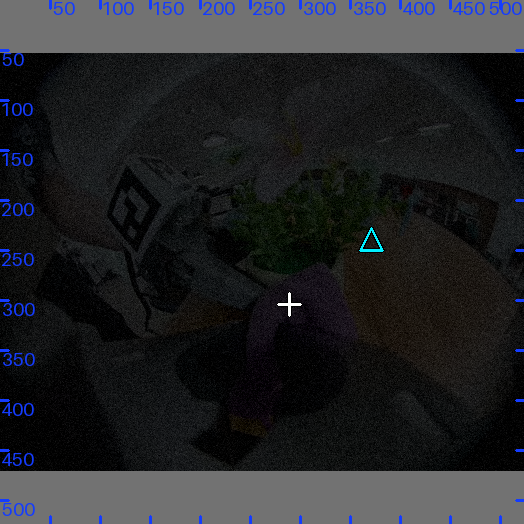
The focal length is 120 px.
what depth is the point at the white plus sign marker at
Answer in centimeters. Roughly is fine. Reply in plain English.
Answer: It's about 9cm away.
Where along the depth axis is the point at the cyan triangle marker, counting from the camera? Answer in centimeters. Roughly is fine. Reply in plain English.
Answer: I'd say 28cm.
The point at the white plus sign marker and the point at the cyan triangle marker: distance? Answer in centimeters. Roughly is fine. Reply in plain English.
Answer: 35cm or so.
